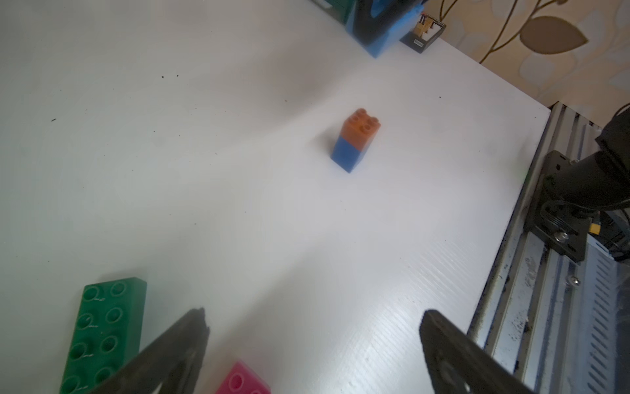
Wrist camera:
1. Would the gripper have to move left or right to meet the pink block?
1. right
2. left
2
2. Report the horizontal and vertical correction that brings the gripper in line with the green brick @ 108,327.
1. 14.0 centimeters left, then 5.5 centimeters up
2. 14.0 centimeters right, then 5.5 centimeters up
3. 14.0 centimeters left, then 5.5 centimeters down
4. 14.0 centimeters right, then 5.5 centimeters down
3
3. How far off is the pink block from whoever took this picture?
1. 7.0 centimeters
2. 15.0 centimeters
2
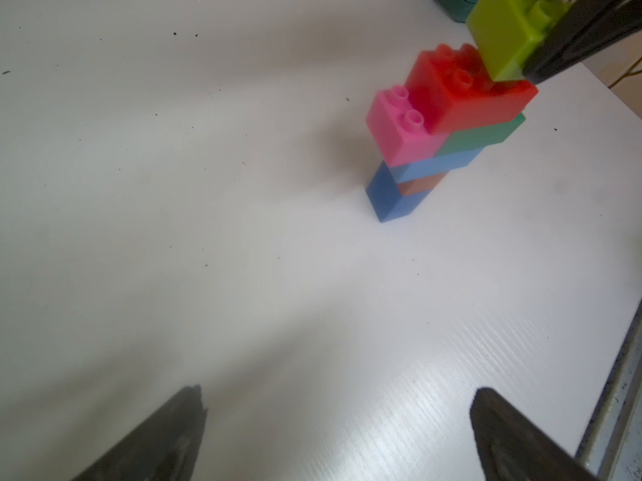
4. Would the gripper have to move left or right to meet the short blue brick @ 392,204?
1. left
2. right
2
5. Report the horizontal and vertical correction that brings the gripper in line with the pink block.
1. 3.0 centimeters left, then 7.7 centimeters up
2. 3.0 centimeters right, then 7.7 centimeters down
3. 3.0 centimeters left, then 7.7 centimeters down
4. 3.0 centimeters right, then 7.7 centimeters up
4
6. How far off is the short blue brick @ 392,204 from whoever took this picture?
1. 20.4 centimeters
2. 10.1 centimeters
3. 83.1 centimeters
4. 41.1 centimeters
1
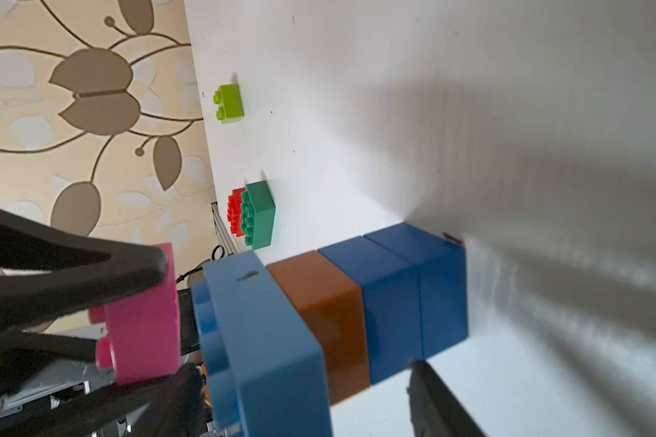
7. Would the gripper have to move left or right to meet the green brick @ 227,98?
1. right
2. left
2
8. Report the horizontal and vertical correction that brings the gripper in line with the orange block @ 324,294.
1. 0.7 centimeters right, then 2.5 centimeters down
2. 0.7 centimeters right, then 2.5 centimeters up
2
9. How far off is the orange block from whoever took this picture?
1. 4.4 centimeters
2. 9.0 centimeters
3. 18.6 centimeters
2
